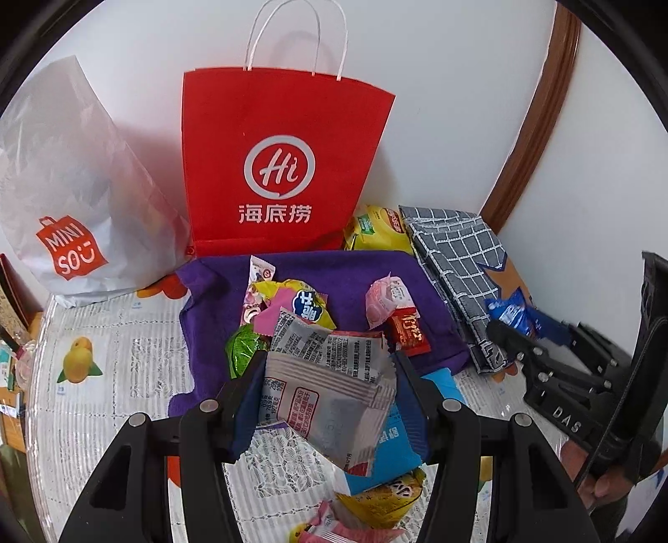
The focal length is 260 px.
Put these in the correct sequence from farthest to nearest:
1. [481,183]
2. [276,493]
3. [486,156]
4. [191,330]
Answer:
[481,183]
[486,156]
[191,330]
[276,493]

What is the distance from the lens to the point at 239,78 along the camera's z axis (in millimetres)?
171

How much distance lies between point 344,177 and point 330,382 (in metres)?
0.274

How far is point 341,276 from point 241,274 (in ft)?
0.484

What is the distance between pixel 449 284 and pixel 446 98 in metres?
0.349

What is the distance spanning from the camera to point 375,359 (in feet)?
0.345

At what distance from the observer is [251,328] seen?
9.36 inches

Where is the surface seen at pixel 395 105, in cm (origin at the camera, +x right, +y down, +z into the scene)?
(11.2, -31.2, 34.1)

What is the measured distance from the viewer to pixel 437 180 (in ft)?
1.606

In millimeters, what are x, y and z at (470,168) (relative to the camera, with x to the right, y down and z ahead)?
(329, -283, 484)

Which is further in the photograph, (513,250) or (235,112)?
(513,250)

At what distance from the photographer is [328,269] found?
0.380 metres

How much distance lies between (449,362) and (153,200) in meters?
0.425

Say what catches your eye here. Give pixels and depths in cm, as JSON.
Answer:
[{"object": "grey sachet", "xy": [330, 388], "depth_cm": 9.2}, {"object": "purple cloth", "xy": [350, 271], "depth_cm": 39.2}]

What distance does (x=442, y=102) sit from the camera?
0.347m

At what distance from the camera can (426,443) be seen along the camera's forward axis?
0.062 metres

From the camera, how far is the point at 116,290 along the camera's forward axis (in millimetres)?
261

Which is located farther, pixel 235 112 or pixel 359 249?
pixel 359 249
